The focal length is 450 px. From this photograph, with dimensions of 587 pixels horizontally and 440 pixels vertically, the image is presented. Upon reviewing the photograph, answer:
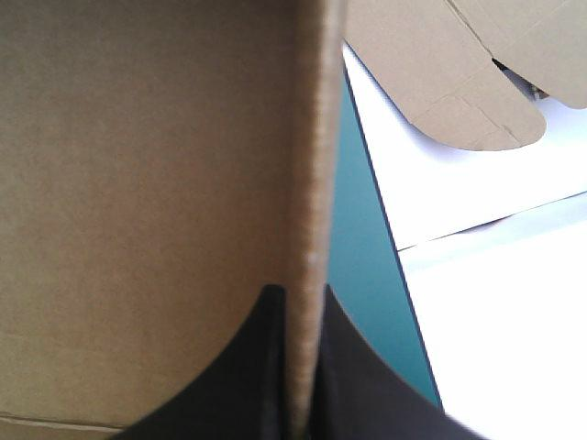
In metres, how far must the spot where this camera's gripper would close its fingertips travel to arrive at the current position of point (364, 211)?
0.143

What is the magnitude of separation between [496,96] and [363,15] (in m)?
0.154

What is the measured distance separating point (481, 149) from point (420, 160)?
2.34 inches

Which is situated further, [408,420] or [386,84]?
[386,84]

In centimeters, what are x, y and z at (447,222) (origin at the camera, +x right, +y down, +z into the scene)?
(16.4, 2.5, 48.3)

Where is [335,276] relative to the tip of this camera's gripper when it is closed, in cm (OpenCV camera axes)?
(2.3, 1.2, 13.2)

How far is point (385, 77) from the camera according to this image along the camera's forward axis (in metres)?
0.454

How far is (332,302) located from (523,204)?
0.456 m

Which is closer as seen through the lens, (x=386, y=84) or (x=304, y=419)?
(x=304, y=419)

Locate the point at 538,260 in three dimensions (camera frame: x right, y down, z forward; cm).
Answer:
(22.9, 5.8, 42.4)

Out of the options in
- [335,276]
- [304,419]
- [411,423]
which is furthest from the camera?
[335,276]

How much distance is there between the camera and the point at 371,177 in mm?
258

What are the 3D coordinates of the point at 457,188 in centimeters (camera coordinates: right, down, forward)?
(17.5, -1.1, 48.3)

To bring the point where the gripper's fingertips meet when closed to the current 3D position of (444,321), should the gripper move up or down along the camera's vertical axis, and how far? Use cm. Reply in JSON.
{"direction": "down", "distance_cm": 7.8}

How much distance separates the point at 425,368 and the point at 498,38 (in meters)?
0.343

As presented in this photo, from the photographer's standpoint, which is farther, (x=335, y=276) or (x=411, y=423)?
(x=335, y=276)

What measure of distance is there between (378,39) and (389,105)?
0.066 m

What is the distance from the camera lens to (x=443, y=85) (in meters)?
0.457

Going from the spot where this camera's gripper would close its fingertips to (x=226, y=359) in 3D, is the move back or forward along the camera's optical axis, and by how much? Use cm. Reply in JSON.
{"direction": "back", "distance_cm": 4.0}

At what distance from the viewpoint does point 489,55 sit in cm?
45.4

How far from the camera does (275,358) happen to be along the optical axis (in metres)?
0.083

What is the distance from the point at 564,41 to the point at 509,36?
2.05 inches

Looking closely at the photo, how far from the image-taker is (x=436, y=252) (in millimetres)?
454

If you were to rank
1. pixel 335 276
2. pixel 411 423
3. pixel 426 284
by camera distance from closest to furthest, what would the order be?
pixel 411 423, pixel 335 276, pixel 426 284

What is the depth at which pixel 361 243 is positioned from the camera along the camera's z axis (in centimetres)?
25.7

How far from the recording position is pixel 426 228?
48.0cm

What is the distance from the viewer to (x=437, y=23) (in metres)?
0.448
